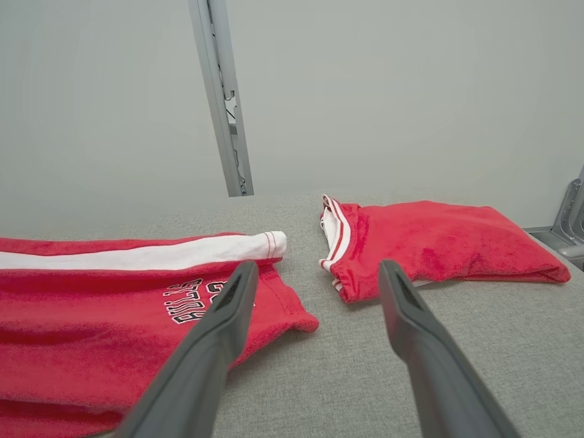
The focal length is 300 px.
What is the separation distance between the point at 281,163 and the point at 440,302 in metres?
0.62

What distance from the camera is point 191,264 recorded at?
0.860ft

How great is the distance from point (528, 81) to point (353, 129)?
46.3cm

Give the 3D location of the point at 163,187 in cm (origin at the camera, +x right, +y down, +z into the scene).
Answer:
(-32.9, -8.0, 80.5)

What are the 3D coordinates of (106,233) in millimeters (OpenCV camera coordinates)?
(-235, 19, 397)

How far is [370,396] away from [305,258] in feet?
0.51

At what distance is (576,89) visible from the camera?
740 mm

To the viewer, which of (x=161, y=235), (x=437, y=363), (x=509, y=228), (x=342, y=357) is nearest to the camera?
(x=437, y=363)

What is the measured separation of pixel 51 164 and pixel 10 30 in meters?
0.28

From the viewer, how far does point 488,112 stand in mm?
765

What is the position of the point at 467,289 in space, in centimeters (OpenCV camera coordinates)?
(16.3, 6.5, 26.3)

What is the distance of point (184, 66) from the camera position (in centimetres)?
69.3

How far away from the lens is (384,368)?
202 mm

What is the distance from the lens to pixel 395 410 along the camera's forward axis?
0.18 metres

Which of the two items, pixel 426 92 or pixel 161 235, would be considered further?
pixel 426 92

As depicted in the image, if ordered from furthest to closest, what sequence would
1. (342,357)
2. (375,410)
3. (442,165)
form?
(442,165) > (342,357) > (375,410)

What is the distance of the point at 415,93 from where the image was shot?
742mm

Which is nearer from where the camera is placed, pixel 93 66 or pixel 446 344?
pixel 446 344

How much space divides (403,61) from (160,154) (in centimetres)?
62.1

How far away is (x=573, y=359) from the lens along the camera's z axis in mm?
197

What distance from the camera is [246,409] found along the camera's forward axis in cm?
18.6

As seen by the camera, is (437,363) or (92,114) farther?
(92,114)

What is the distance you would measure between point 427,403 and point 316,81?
759mm
